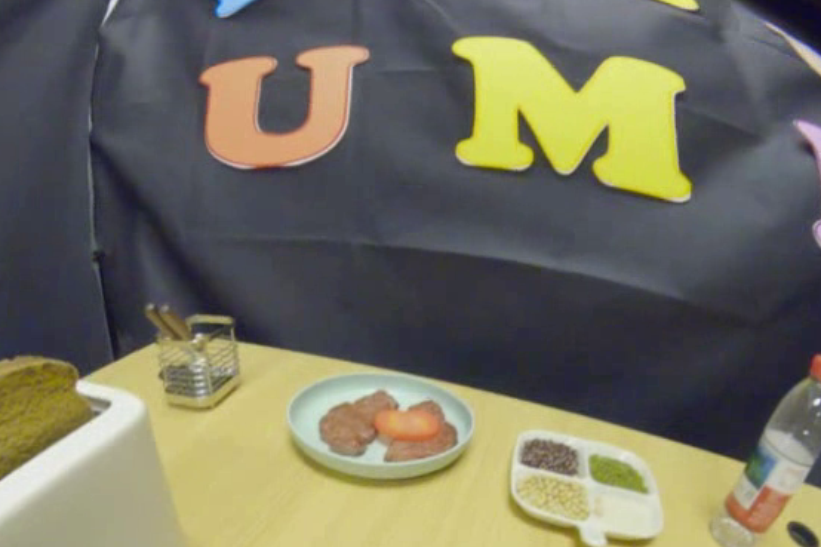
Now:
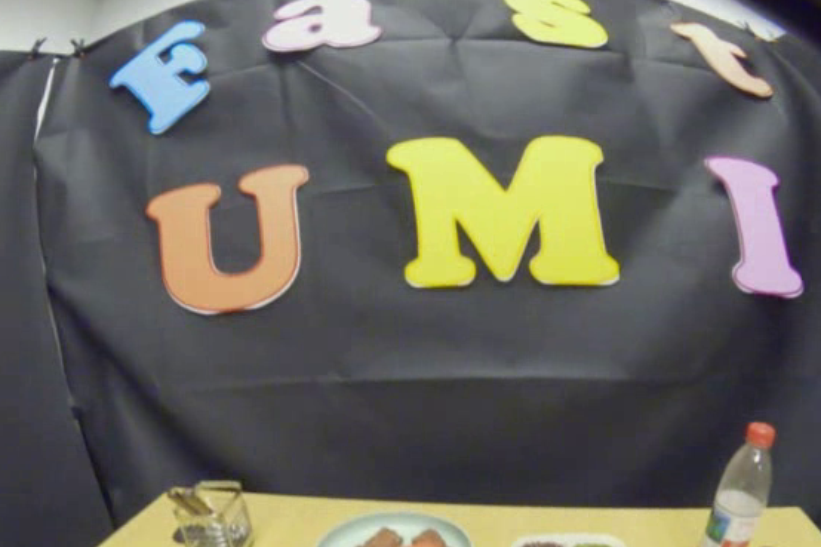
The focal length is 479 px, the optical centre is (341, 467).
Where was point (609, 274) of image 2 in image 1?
[680, 192]
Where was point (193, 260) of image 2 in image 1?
[238, 120]
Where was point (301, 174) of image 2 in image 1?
[361, 54]
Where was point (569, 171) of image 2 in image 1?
[647, 90]
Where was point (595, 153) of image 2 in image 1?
[676, 81]
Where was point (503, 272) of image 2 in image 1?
[563, 165]
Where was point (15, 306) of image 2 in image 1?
[54, 157]
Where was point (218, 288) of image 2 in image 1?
[259, 145]
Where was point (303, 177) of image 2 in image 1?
[362, 56]
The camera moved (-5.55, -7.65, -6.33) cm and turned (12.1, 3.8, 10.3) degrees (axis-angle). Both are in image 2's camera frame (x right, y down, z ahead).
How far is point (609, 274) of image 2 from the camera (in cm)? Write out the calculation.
Match in image 1: (680, 192)
Lens distortion: too large to triangulate
Estimated depth ~ 60.1 cm
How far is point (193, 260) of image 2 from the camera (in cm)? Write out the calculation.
Match in image 1: (238, 120)
Lens distortion: too large to triangulate
Estimated depth ~ 76.1 cm
